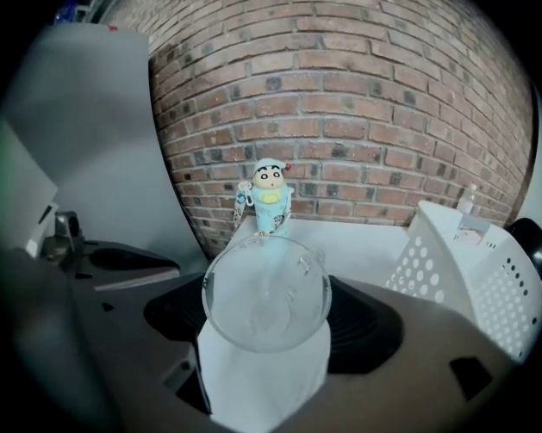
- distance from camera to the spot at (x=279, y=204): 10.2 inches
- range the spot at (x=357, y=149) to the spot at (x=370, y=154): 1.7 inches
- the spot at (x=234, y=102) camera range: 11.1 inches
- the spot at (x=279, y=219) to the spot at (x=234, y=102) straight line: 13.5 inches
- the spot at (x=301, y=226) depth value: 16.2 inches
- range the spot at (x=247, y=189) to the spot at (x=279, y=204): 3.1 inches
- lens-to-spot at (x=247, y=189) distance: 10.9 inches
